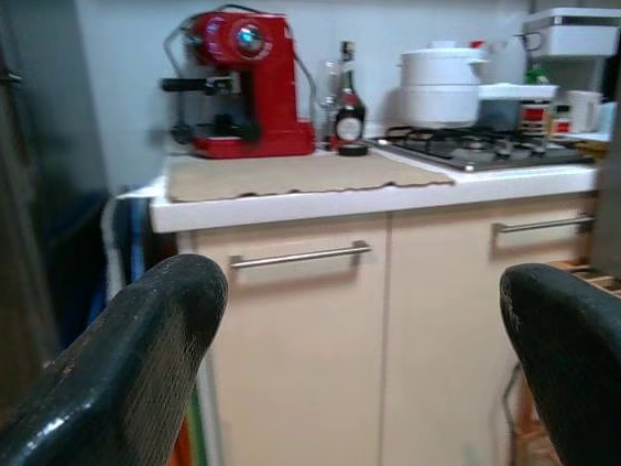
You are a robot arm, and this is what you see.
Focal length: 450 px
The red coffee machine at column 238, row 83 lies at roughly 97.6 cm from the camera.
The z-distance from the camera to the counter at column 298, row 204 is 63.5 cm.
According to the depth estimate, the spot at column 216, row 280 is 9.6 cm from the camera.
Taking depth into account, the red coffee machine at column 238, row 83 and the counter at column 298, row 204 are 46.6 cm apart.
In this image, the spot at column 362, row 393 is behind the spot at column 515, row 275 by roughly 68.9 cm.
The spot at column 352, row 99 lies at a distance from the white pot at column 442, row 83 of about 21.1 cm.
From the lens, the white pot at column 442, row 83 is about 99.4 cm away.
